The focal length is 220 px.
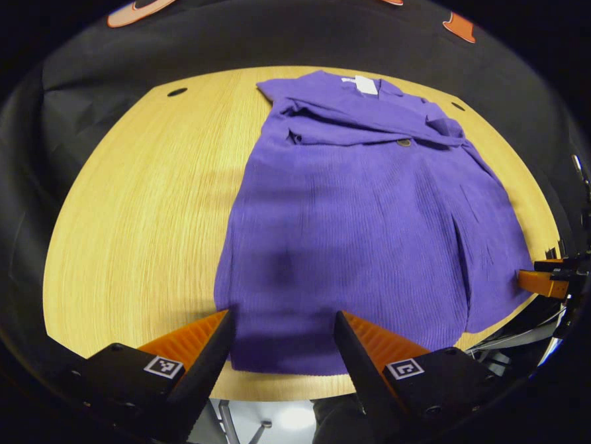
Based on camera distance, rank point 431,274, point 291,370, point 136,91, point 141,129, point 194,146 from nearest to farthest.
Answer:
point 291,370 < point 431,274 < point 194,146 < point 141,129 < point 136,91

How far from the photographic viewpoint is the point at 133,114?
359mm

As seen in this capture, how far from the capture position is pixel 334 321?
0.498ft

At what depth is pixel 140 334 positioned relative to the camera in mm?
140

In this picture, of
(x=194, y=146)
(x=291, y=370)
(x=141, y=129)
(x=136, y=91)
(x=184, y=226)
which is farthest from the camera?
(x=136, y=91)

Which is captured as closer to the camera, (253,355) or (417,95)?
(253,355)

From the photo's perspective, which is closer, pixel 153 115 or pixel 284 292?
pixel 284 292

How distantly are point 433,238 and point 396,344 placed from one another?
0.15 m

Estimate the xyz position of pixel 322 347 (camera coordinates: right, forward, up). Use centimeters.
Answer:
(2.3, 13.9, -11.2)

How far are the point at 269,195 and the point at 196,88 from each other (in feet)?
1.57

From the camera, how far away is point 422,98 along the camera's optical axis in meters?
0.41

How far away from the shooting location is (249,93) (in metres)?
0.37

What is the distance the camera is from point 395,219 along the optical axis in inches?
7.93

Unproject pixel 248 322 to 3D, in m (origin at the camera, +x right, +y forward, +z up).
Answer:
(-0.037, 0.150, -0.092)

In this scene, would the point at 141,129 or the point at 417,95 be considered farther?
the point at 417,95

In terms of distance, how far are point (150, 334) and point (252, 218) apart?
172 mm

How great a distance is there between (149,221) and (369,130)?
33.0 centimetres

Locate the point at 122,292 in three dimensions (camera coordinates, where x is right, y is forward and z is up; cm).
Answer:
(-18.6, 16.0, -8.6)

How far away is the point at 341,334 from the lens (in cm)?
12.2

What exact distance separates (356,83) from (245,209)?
0.48 metres

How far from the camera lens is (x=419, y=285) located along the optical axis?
165 millimetres

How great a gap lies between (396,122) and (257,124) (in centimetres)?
23.1

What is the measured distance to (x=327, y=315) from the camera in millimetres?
155
